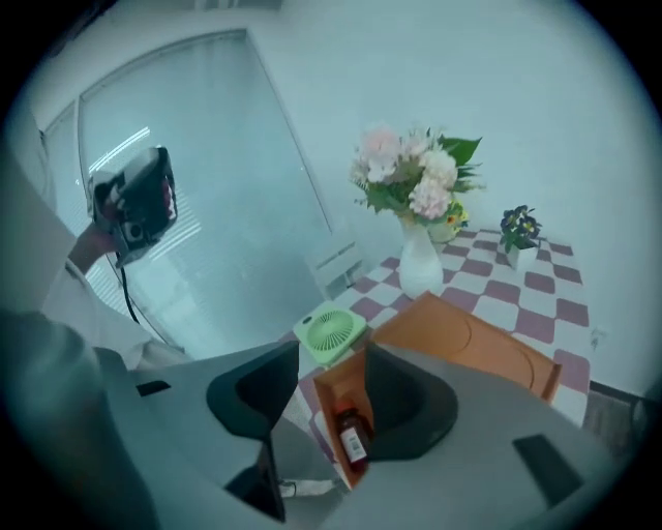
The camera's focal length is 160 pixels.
### Is it pixel (412, 300) or pixel (223, 244) that's closer to the camera?
pixel (412, 300)

### Is pixel (203, 242) less than 0.3 m away from where the picture was taken?
No

### How much greater is the camera distance to pixel (266, 158) than to pixel (413, 233) in m? Round it.
0.35

### Kindly provide the distance between pixel (412, 300) and pixel (223, 244). Give it in m. Round it.
0.74

